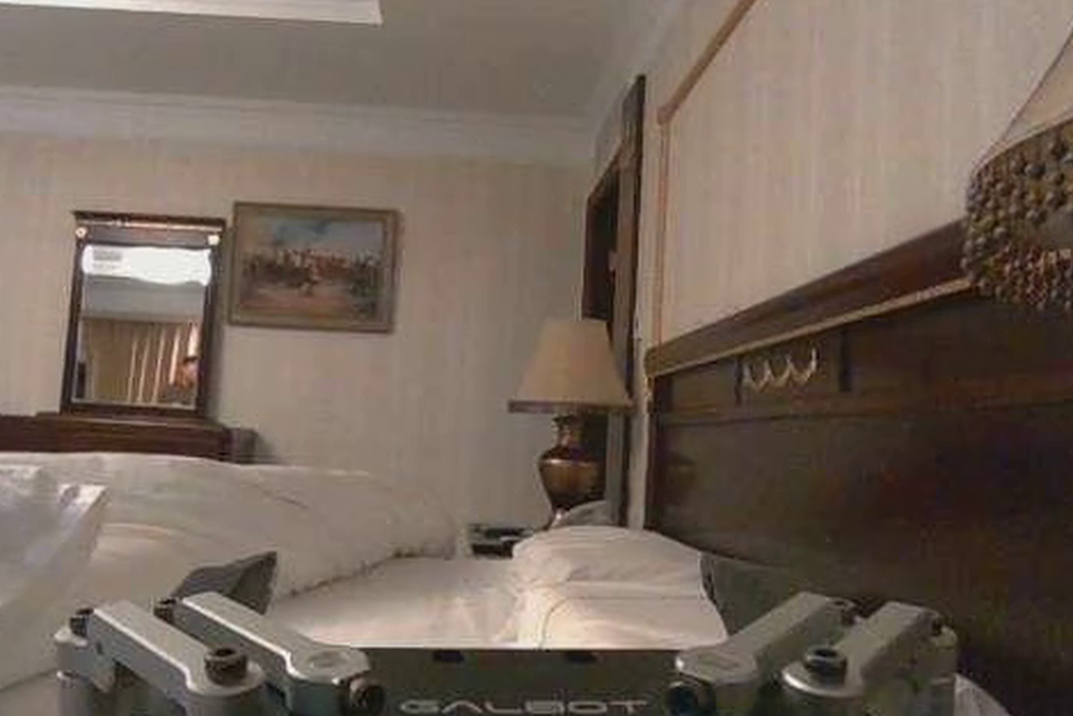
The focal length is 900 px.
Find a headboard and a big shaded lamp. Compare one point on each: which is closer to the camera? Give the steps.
Headboard: pixel (884, 433), depth ~ 118.1 cm
Big shaded lamp: pixel (568, 380), depth ~ 276.7 cm
Compare the depths: 118.1 < 276.7
Closer to the camera: headboard
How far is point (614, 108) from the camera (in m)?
3.617
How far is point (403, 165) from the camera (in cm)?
416.7
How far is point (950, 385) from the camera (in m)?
1.034
